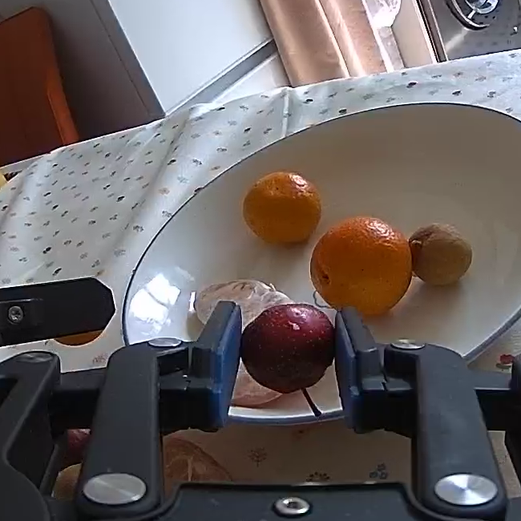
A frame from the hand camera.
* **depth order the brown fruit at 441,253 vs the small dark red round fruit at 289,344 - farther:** brown fruit
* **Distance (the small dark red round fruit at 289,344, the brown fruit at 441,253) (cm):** 13.4
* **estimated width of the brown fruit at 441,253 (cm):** 2.5
